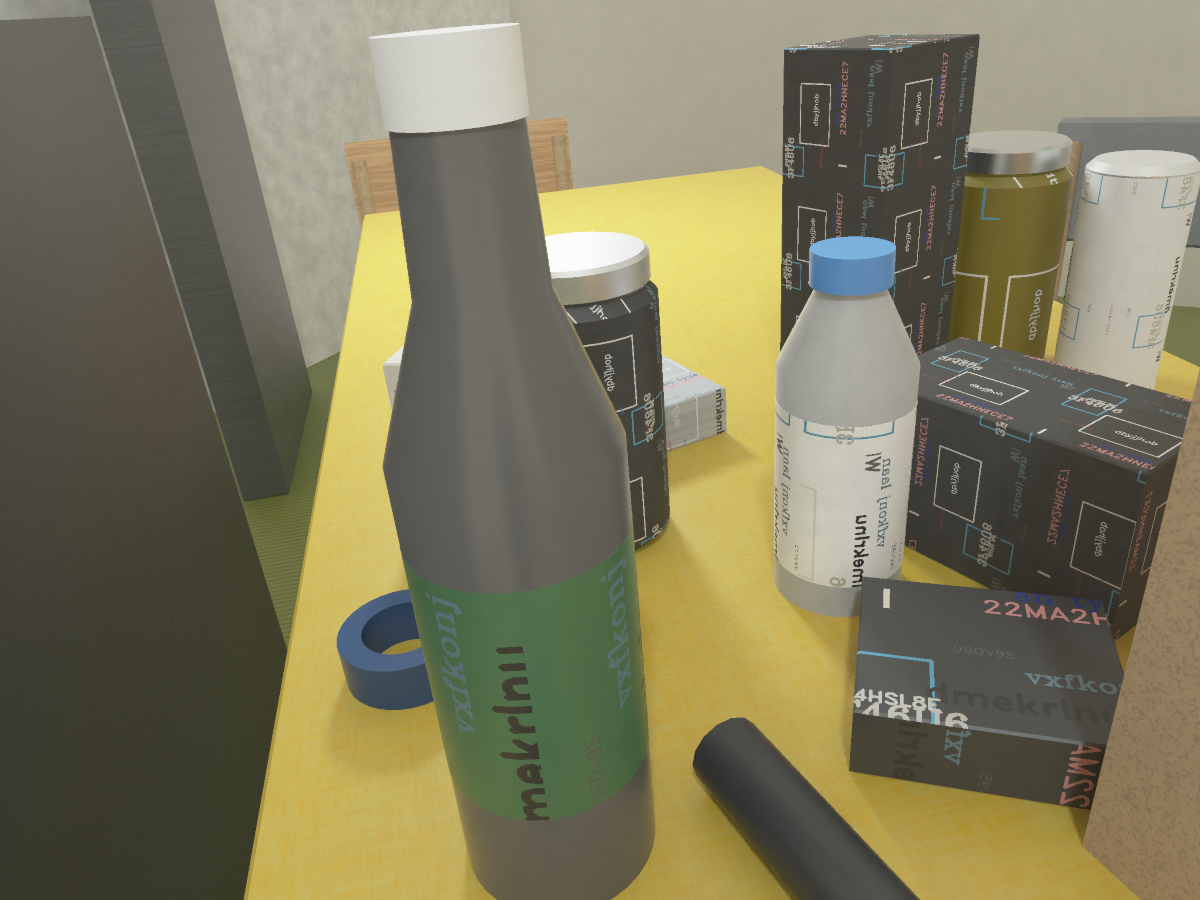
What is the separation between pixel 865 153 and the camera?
0.454m

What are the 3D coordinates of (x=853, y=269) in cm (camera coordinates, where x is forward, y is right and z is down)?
(31.0, 8.8, -6.3)

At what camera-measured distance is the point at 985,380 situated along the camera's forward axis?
1.237ft

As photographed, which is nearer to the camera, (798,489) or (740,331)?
(798,489)

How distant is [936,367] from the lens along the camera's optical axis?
39.3 cm

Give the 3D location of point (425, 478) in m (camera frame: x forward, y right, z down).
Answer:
(0.198, -0.039, 0.006)

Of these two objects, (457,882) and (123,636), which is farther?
(123,636)

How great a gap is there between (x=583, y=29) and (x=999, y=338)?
133.11 inches

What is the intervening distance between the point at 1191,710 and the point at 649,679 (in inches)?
7.01

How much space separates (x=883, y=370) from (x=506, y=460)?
177 millimetres

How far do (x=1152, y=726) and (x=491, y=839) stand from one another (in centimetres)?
17.7

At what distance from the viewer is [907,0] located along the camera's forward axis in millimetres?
2899

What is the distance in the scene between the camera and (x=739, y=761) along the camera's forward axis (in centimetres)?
27.2

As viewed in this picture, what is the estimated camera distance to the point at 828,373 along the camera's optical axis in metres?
0.321

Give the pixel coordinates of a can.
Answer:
(1126,262)

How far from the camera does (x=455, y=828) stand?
0.288 meters

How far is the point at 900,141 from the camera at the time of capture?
44.7 cm

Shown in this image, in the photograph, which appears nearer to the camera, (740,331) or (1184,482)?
(1184,482)
